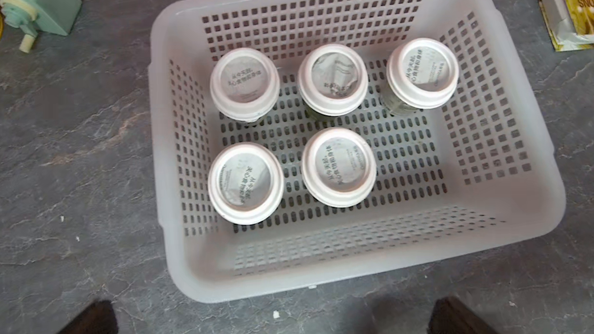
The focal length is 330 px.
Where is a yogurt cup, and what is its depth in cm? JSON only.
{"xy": [340, 168], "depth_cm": 31.9}
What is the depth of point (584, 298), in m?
0.362
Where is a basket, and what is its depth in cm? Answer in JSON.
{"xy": [467, 193], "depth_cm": 37.2}
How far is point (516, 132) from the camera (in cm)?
31.9
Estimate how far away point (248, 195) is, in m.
0.310
